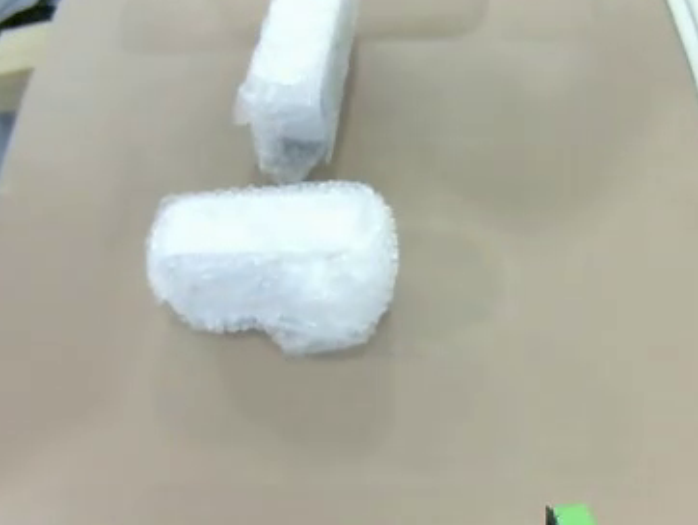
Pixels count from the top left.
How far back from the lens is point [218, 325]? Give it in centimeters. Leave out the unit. 45.1
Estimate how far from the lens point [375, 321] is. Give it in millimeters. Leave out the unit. 426
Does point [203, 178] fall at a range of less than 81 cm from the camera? Yes
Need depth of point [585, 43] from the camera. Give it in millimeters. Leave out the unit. 573
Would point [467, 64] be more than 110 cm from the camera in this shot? No
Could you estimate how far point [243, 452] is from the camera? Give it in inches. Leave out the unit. 17.2
